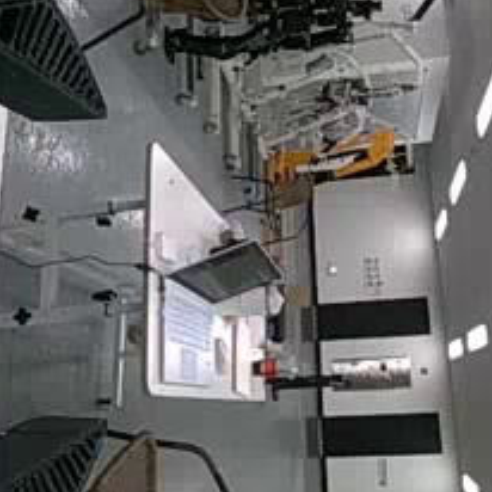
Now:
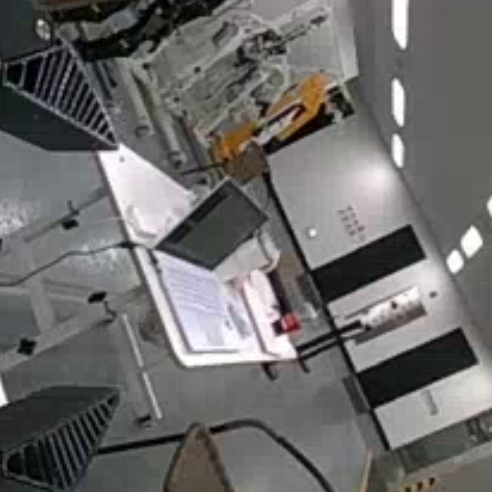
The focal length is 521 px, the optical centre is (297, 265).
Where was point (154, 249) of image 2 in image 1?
[166, 276]
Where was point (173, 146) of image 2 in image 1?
[232, 150]
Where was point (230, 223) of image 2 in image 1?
[246, 271]
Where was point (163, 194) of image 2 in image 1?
[197, 221]
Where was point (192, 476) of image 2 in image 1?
[123, 483]
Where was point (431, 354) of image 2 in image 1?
[400, 427]
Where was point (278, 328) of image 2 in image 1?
[256, 369]
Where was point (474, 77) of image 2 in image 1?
out of view
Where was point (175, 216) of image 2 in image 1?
[199, 244]
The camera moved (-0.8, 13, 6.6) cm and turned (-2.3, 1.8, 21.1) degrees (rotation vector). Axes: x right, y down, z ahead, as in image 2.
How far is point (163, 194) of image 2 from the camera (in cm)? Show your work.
In image 1: (197, 221)
Lens distortion: small
Corrected for the turn = (197, 221) rotated by (2.3, -1.8, -21.1) degrees = (167, 242)
Shift in y = 242 - 194 = 48 px
Pixels from centre = 242 - 265 = -23 px
Depth = (focal length · move down - pixels from centre · move ahead) / shift = (521 · 13 - (-23) · 6.6) / 48 = (6773 - (-151.8)) / 48 = 6924.8 / 48 = 144.3 cm
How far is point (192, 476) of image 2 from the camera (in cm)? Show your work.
In image 1: (123, 483)
Lens distortion: small
Corrected for the turn = (123, 483) rotated by (2.3, -1.8, -21.1) degrees = (194, 511)
Shift in y = 511 - 476 = 35 px
Pixels from centre = 511 - 265 = 246 px
Depth = (focal length · move down - pixels from centre · move ahead) / shift = (521 · 13 - 246 · 6.6) / 35 = (6773 - 1623.6) / 35 = 5149.4 / 35 = 147.1 cm
